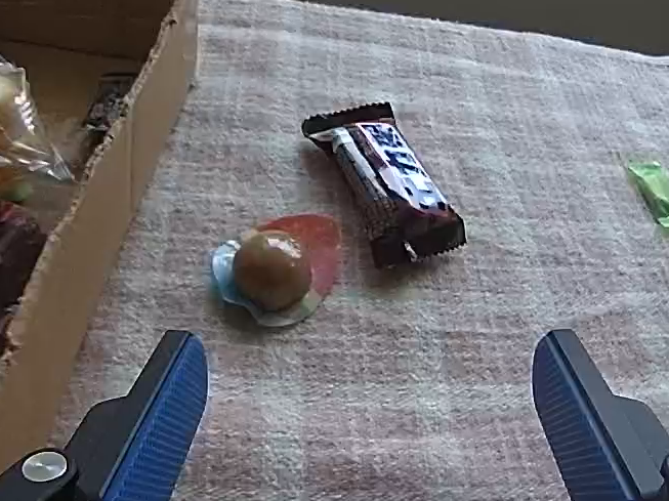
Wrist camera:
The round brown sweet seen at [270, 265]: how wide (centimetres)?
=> 2.7 cm.
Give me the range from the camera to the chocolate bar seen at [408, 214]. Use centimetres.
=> 22.9 cm.
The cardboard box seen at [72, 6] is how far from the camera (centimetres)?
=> 26.9 cm.
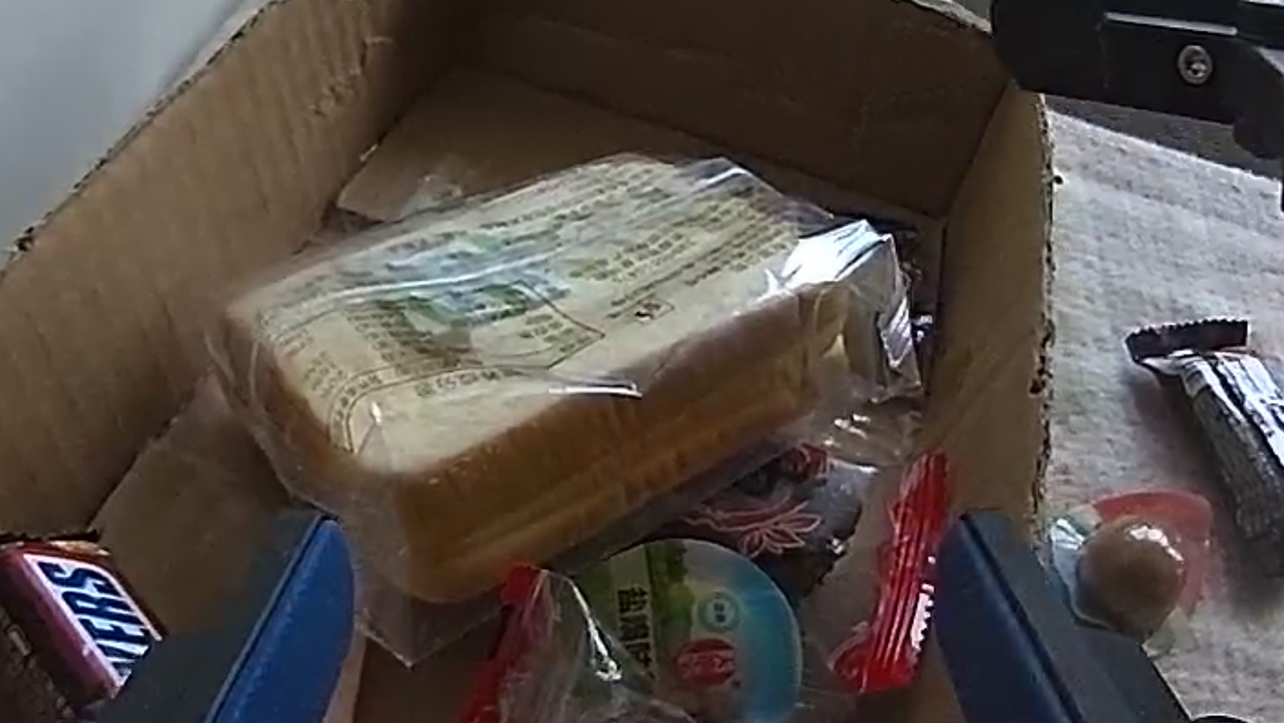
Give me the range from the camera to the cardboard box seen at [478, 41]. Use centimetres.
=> 32.8 cm.
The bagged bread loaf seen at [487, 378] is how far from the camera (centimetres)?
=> 18.2 cm.
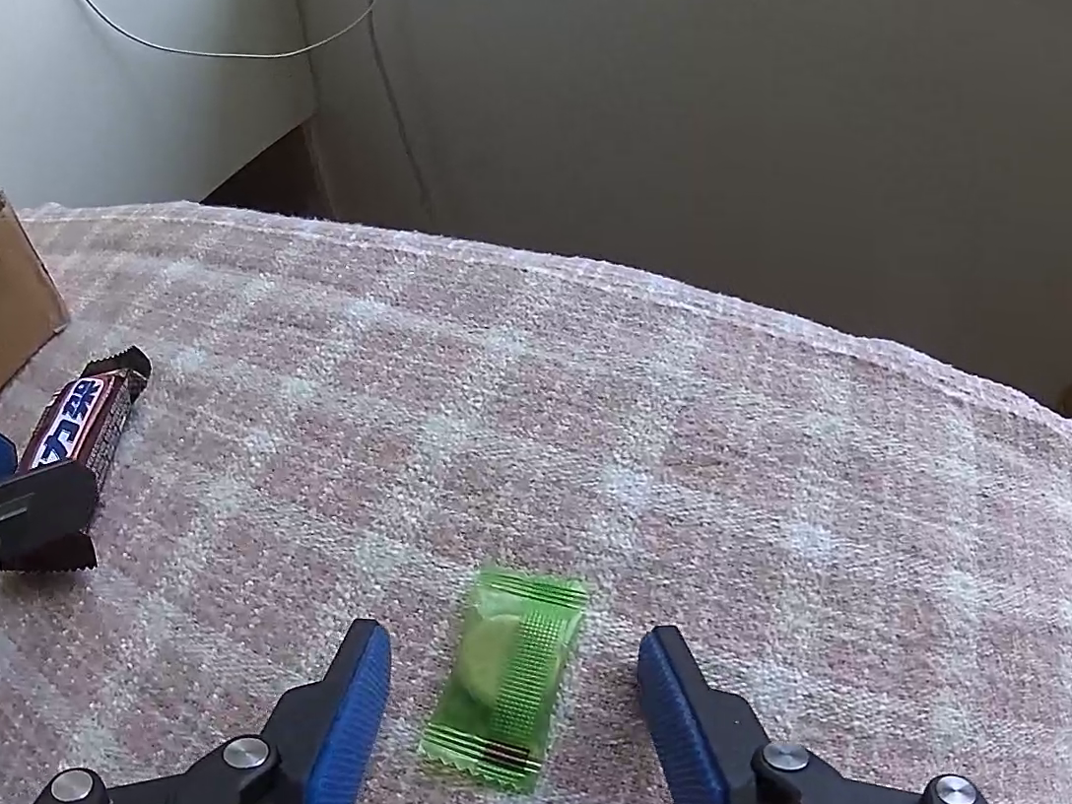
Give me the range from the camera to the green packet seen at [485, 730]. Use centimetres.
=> 11.5 cm.
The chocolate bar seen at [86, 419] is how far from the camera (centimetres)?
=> 15.0 cm.
